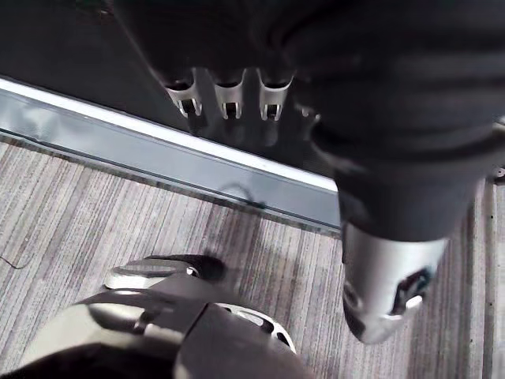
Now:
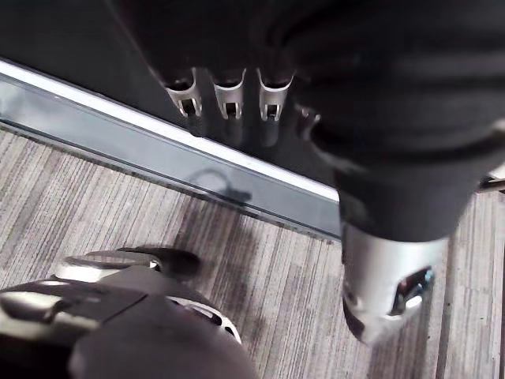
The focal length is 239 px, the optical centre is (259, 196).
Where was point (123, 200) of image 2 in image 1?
[149, 210]
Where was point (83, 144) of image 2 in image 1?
[112, 159]
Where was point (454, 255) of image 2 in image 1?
[493, 251]
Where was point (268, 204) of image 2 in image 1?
[288, 206]
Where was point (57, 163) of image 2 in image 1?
[88, 179]
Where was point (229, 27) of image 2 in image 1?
on the gripper
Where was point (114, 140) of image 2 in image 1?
[139, 153]
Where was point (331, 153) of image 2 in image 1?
on the gripper
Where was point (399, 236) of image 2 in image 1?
on the gripper
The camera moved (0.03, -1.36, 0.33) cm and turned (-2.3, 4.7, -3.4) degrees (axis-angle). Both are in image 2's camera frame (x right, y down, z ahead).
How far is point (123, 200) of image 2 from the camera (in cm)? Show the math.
Match in image 1: (149, 210)
Lens distortion: small
With the camera's turn undone = (149, 210) rotated by (2.3, -4.7, 3.4) degrees = (124, 193)
Shift in y = 193 - 200 = -7 px, too small to triangulate
Estimated depth ~ 52.1 cm
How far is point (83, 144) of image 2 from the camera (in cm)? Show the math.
Match in image 1: (112, 159)
Lens distortion: small
With the camera's turn undone = (112, 159) rotated by (2.3, -4.7, 3.4) degrees = (85, 137)
Shift in y = 137 - 144 = -7 px, too small to triangulate
Estimated depth ~ 40.8 cm
